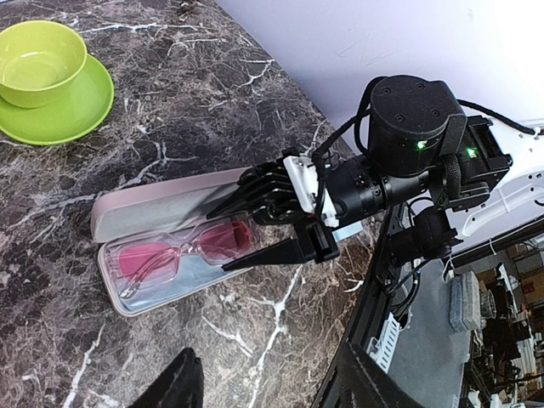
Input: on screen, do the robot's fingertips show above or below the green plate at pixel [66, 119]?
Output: below
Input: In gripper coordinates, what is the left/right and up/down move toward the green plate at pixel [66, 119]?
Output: left by 0.216 metres / up by 0.068 metres
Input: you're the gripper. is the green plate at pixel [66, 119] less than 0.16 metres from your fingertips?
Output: no
